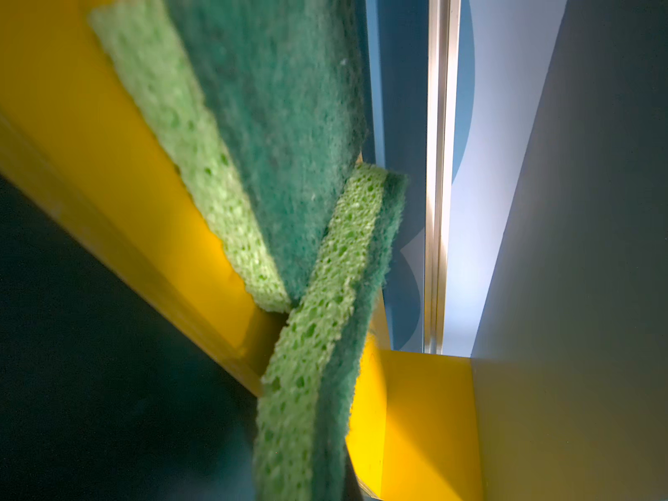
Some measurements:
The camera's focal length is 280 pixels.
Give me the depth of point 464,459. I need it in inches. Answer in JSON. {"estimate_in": 13.8}
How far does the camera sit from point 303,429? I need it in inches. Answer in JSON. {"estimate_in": 2.4}
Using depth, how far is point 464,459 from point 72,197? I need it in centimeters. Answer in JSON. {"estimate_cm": 45.3}
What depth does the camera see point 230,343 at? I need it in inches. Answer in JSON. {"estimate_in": 3.2}
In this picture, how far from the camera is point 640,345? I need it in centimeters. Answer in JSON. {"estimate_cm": 10.6}
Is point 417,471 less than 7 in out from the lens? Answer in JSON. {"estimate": false}
